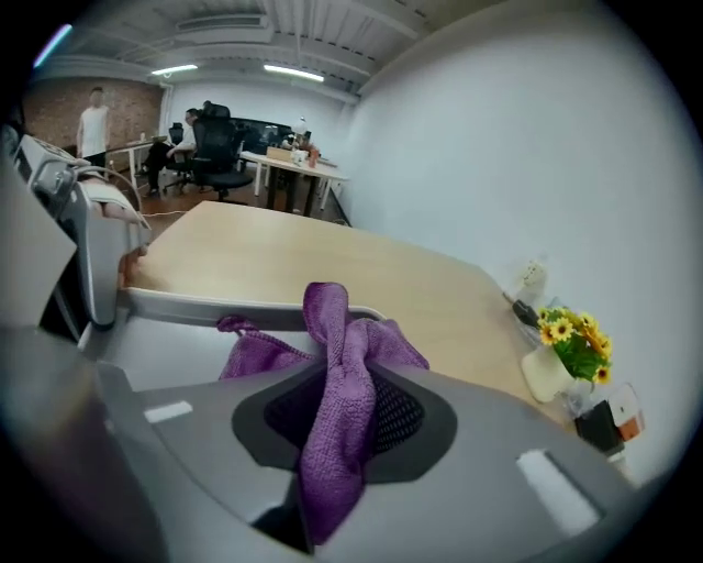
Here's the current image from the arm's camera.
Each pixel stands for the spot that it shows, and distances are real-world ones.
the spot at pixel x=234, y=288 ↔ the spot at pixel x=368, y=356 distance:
5.9 inches
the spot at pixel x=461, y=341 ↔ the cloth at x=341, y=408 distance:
9.2 inches
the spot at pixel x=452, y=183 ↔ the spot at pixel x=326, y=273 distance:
40.3 inches
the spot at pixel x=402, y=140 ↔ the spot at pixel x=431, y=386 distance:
72.7 inches
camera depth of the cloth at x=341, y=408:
2.6 inches
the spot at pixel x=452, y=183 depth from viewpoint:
31.8 inches
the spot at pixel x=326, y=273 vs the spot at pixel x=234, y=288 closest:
the spot at pixel x=234, y=288
